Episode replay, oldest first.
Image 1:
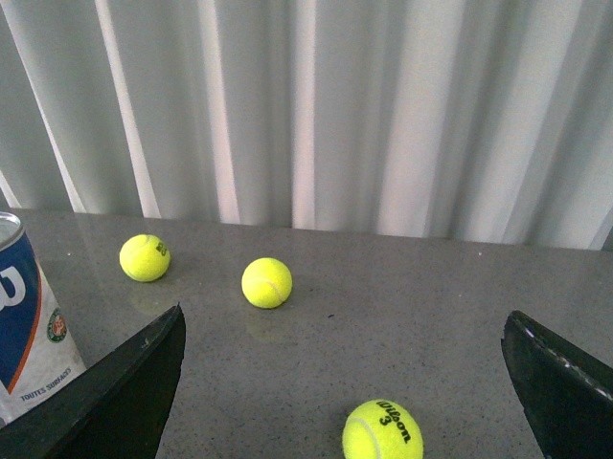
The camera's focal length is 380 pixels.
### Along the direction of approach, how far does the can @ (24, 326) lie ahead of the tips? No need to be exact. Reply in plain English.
Approx. 5 inches.

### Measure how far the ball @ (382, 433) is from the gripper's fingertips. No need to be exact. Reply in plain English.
My estimate: 10 inches.

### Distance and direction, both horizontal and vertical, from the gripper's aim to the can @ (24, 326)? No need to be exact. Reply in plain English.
Just 8 inches to the left and 5 inches down.

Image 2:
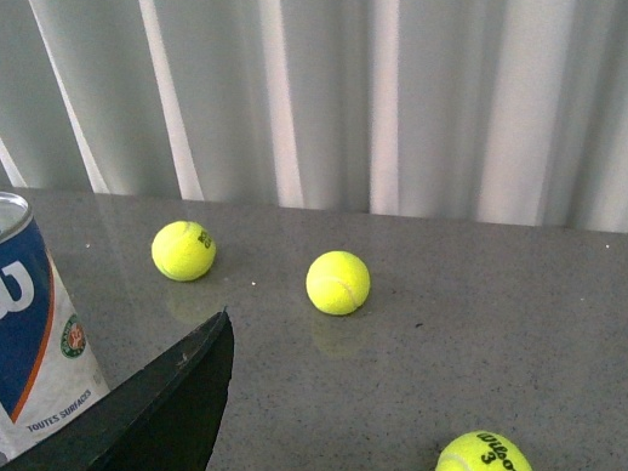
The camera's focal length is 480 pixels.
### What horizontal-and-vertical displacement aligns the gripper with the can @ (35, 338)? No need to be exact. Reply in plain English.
8 inches to the left and 5 inches down should do it.

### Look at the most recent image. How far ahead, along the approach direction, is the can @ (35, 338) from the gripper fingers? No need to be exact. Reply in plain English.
5 inches in the pointing direction.

